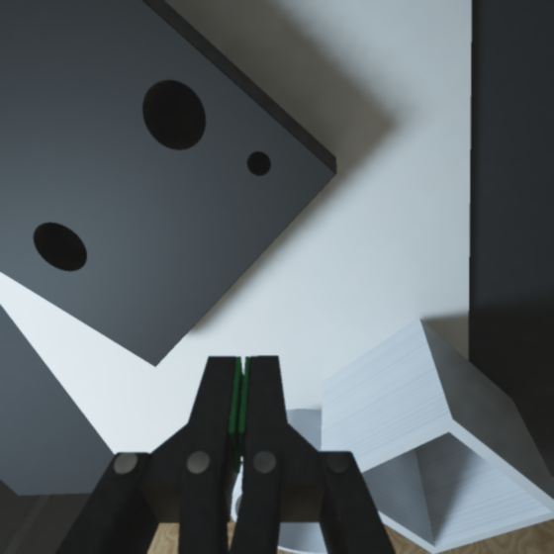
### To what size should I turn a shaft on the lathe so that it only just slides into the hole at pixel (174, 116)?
2.8cm.

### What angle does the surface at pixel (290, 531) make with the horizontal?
85°.

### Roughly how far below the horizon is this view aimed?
57°.

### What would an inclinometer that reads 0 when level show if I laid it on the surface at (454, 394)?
90°.

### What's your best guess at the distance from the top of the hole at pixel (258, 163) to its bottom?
1.1cm.

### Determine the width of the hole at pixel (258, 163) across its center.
1.1cm.

